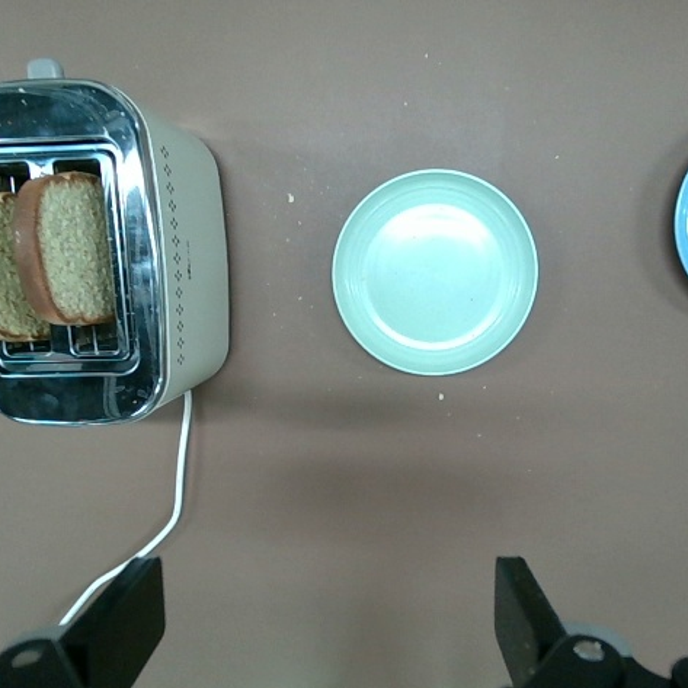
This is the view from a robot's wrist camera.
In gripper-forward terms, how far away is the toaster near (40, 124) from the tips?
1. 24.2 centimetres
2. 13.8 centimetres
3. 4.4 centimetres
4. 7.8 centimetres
1
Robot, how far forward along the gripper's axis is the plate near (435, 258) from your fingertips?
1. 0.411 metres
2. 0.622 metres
1
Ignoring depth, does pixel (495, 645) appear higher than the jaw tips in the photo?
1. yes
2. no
2
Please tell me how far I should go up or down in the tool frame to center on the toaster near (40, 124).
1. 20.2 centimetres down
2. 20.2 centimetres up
2
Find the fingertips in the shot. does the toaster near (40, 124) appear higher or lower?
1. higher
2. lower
1
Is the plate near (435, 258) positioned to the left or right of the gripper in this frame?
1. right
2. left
1
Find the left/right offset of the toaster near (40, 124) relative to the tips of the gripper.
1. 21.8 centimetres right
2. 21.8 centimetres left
2
